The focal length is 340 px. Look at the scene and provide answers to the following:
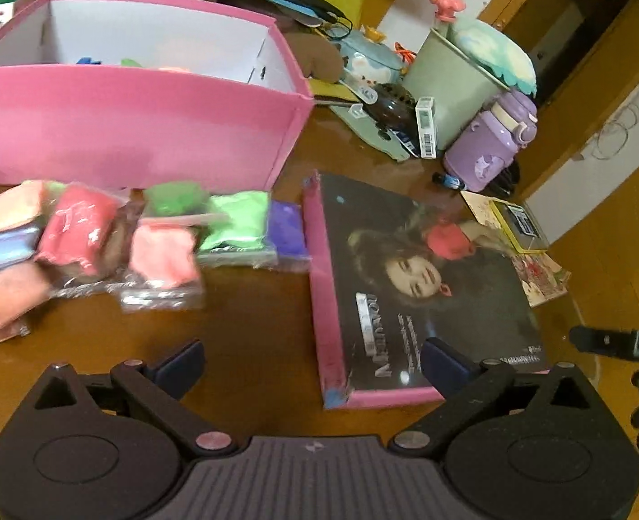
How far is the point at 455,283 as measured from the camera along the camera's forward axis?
312 millimetres

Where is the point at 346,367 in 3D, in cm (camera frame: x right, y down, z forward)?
(1.7, 6.8, 20.7)

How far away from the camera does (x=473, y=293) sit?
31.8 cm

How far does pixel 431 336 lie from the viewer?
256mm

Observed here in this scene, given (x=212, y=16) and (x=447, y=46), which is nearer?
(x=212, y=16)

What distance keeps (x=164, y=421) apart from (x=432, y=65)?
584 millimetres

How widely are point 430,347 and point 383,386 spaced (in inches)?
3.78

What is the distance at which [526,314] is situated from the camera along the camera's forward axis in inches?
13.78

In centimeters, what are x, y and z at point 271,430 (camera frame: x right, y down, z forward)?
(-3.0, 10.9, 19.6)

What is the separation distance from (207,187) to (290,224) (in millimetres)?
77

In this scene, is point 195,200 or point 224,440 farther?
point 195,200

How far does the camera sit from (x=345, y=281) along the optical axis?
0.816ft

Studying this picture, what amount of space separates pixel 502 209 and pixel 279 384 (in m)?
0.523

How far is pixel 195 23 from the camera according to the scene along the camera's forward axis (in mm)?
299

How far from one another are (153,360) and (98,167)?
0.496ft

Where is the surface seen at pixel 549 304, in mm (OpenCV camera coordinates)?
(389, 74, 470)

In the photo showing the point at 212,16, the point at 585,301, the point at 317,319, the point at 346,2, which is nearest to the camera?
the point at 317,319

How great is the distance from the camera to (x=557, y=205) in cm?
130.2

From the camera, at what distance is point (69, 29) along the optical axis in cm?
23.5

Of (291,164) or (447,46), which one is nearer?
(291,164)

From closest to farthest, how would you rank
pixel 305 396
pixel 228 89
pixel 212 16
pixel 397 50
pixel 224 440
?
pixel 224 440
pixel 228 89
pixel 305 396
pixel 212 16
pixel 397 50

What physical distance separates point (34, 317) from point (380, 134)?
483 millimetres

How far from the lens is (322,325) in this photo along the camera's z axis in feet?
0.793
